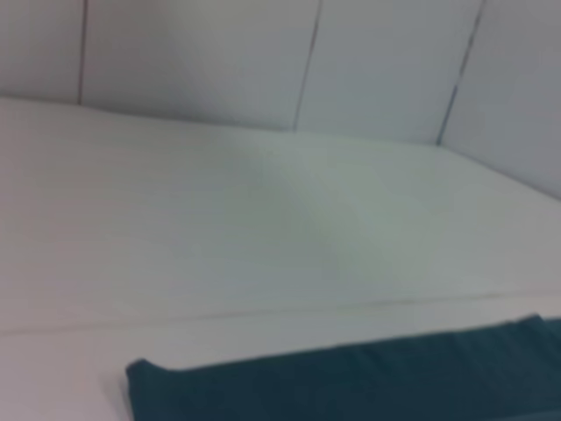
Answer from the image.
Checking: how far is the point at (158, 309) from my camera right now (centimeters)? 39.1
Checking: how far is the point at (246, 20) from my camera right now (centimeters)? 90.8
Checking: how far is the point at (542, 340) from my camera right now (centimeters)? 46.6
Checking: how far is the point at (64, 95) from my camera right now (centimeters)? 85.5
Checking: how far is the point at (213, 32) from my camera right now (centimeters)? 89.4
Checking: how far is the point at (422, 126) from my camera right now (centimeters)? 117.5
